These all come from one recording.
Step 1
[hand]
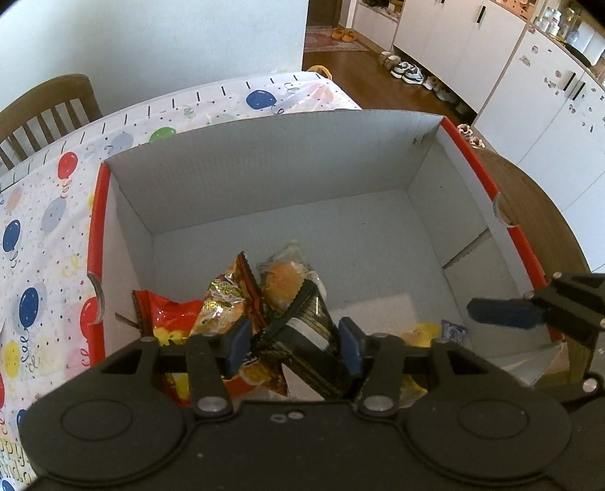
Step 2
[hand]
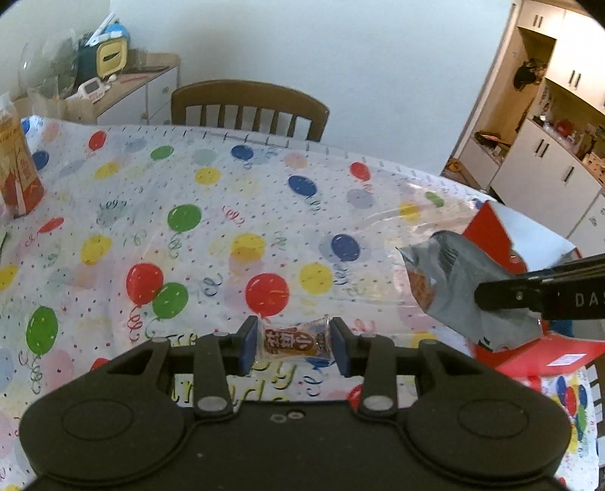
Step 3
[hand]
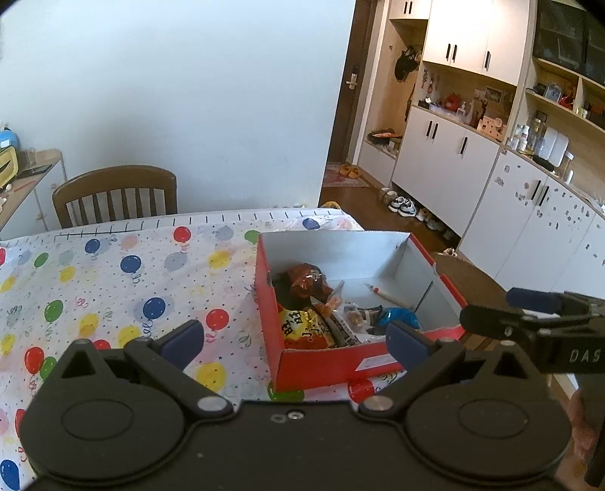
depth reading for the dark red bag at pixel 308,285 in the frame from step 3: 16.1 inches
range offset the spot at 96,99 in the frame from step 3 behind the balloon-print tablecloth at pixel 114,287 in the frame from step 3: 14.2 inches
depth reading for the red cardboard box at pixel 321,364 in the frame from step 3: 11.5 inches
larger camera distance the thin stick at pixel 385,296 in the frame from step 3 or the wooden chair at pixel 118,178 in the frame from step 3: the wooden chair
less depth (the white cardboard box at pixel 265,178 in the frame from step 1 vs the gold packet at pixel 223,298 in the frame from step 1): the gold packet
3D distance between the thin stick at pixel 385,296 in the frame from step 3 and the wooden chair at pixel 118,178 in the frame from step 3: 32.7 inches
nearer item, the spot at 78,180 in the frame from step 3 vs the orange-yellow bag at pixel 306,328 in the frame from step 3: the orange-yellow bag at pixel 306,328 in the frame from step 3
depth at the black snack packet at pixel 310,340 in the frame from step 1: 5.4 inches
